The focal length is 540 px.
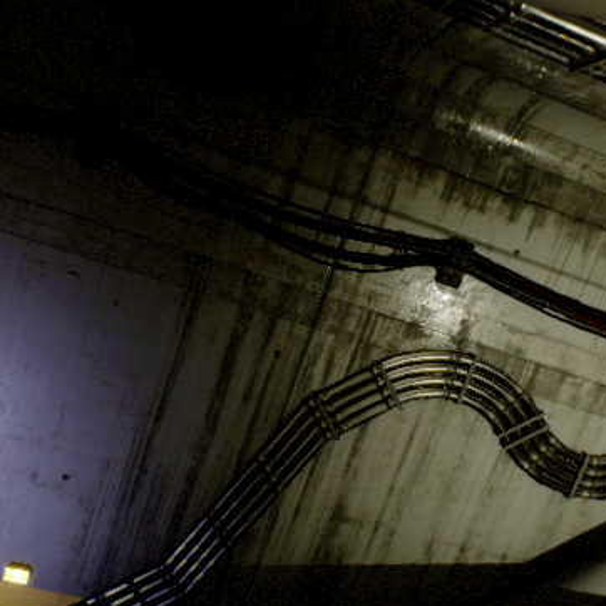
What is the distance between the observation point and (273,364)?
14.9ft

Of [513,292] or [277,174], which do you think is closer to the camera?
[277,174]

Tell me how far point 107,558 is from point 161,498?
2.40 ft

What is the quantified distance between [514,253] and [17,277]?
13.2 ft

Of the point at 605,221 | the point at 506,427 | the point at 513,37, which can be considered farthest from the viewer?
the point at 506,427

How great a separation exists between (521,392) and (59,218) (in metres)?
4.08

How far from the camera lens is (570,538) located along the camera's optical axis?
515 centimetres

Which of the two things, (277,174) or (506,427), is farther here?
(506,427)

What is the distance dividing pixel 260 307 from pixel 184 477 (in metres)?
1.64

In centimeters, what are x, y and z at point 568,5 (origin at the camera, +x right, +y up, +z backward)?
(98, 110, -190)

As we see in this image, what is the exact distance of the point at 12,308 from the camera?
4288 mm

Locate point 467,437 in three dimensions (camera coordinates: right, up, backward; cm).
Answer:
(149, -121, -483)

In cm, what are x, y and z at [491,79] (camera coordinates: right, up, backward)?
(138, 164, -380)

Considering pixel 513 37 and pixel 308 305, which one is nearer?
pixel 513 37

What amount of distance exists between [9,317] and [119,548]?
221cm

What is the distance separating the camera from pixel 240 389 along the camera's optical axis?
457cm

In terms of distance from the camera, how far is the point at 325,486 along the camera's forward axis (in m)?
4.84

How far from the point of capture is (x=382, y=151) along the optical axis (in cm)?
421

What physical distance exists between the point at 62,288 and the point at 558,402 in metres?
4.36

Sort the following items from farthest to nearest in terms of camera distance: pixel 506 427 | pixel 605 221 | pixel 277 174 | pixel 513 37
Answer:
pixel 506 427
pixel 605 221
pixel 277 174
pixel 513 37

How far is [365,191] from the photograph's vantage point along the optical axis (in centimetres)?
427

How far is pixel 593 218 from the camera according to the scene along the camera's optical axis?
4.46 meters

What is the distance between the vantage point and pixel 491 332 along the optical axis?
4.62 meters
